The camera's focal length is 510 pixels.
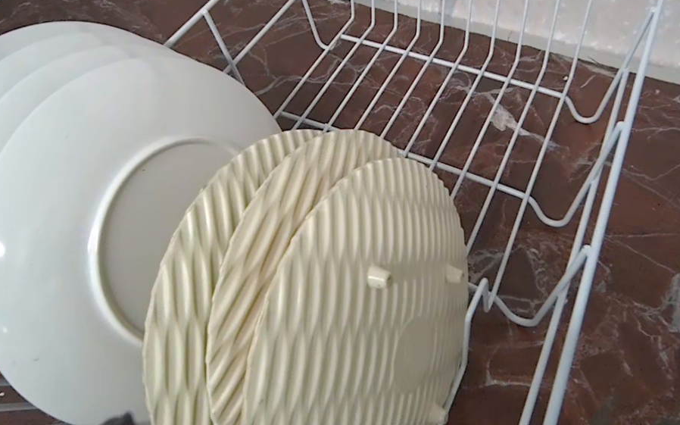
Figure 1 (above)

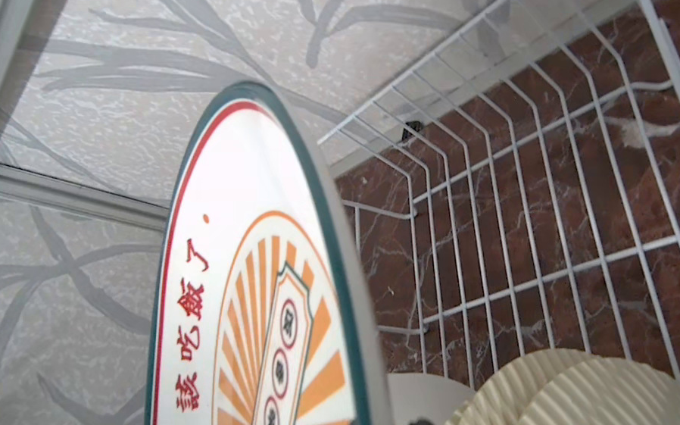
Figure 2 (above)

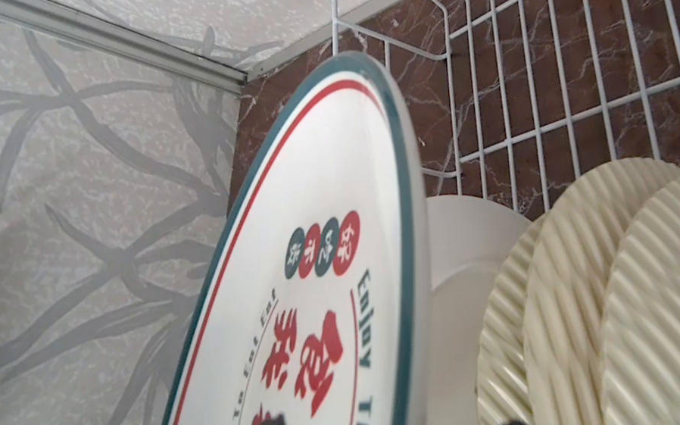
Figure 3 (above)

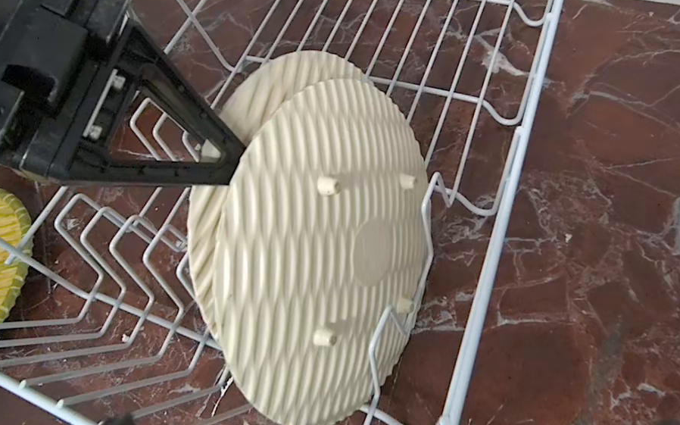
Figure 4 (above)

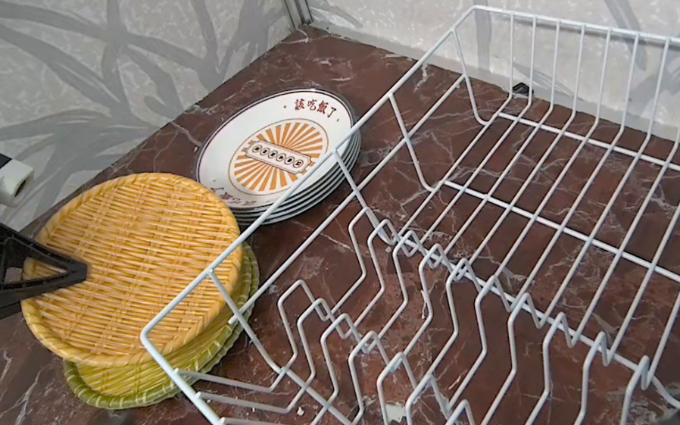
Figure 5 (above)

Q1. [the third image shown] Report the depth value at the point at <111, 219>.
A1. 762 mm

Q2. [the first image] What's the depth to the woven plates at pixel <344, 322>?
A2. 216 mm

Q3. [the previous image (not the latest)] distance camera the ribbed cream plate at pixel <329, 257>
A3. 264 mm

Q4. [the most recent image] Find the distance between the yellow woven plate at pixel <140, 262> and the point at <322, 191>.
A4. 186 mm

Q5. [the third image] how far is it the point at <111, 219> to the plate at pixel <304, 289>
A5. 665 mm

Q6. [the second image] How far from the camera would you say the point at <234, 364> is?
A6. 198 mm

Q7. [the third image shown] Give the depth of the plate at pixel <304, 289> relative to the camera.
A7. 172 mm

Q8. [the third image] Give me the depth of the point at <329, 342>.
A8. 145 mm

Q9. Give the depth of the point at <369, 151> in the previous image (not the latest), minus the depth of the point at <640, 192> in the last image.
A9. -179 mm

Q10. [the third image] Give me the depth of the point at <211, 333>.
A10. 232 mm

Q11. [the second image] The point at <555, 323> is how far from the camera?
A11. 385 mm

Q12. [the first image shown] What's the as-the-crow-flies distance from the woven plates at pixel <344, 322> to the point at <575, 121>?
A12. 324 mm

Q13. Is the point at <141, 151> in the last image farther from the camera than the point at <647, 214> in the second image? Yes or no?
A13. Yes

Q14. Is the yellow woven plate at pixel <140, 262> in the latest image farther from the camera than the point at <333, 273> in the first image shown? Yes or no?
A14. Yes

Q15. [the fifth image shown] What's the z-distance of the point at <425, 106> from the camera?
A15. 639 mm

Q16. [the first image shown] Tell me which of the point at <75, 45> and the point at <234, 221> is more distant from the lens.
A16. The point at <75, 45>

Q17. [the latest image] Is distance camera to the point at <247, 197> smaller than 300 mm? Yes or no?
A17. No

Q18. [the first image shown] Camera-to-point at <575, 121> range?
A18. 434 mm

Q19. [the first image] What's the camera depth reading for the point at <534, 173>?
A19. 410 mm

